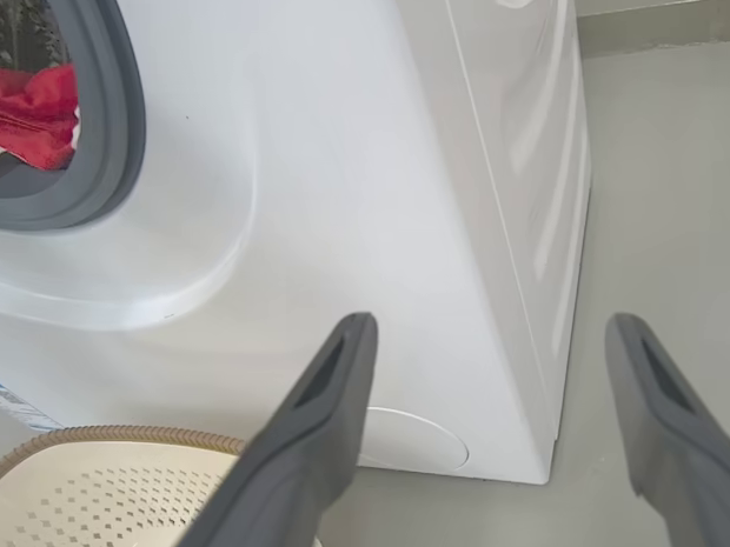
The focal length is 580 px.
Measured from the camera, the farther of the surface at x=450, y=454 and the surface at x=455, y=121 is the surface at x=450, y=454.
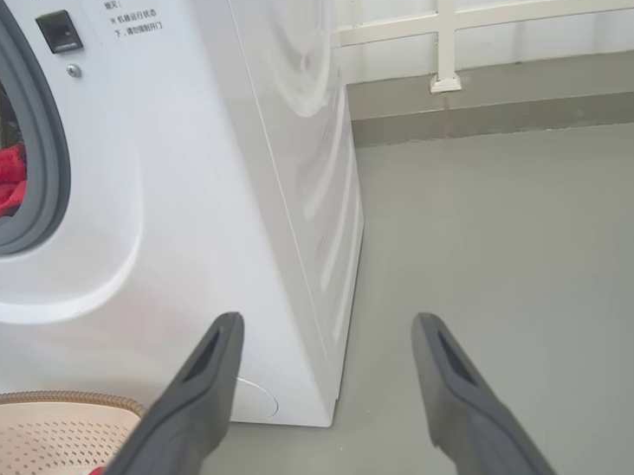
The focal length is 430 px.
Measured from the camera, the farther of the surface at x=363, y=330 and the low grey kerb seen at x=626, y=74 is the low grey kerb seen at x=626, y=74.
